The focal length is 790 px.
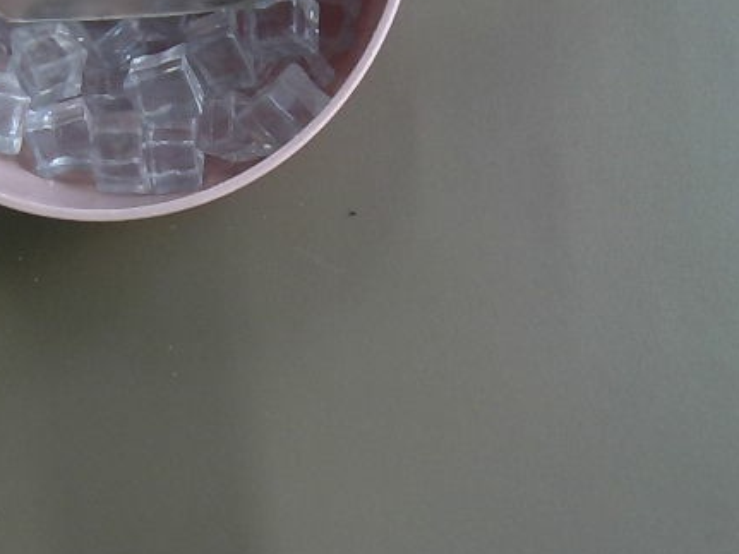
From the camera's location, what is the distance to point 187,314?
0.34 meters

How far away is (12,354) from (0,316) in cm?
1.8

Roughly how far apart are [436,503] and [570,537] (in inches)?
2.32

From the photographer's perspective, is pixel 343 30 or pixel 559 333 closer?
pixel 343 30

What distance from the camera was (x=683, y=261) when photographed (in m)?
0.35

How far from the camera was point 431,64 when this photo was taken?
1.145ft

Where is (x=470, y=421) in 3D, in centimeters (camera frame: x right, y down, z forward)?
(4.4, 6.3, 34.5)

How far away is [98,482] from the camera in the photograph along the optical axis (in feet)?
1.12

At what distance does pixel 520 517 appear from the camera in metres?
0.34

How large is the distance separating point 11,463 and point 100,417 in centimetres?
4.6

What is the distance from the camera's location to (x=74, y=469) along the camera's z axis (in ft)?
1.12

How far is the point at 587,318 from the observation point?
0.35 meters

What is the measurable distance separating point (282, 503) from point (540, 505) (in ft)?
0.37

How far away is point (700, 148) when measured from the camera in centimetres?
35.1

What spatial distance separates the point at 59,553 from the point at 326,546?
11.9cm

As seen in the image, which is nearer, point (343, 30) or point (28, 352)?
point (343, 30)

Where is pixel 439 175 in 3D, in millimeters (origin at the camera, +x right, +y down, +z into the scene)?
(30, -43, 348)

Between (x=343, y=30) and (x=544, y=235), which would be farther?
(x=544, y=235)

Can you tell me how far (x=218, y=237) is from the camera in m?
0.34

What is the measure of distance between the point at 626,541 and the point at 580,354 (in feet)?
0.27

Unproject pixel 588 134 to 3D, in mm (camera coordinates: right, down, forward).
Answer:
(93, -60, 350)
